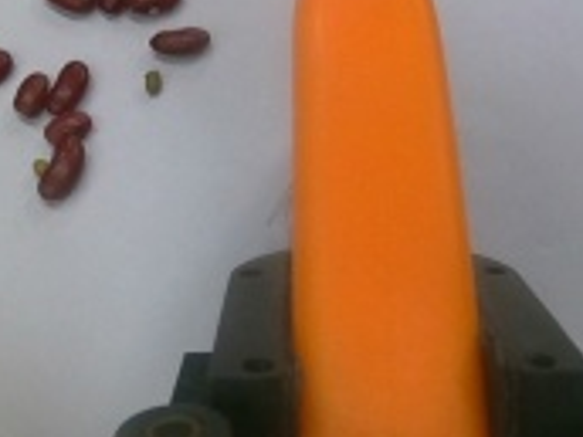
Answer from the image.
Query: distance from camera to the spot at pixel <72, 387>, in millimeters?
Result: I'd estimate 153 millimeters.
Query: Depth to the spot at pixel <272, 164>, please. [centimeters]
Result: Somewhere near 17.6 centimeters.
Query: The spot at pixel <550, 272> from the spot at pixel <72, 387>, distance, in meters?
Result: Best guess: 0.106 meters.
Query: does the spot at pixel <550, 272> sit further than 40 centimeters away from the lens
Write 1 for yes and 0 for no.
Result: 0
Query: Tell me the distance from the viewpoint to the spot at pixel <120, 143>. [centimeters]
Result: Maybe 18.0 centimeters.
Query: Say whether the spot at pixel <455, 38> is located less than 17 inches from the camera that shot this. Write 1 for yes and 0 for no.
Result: 1
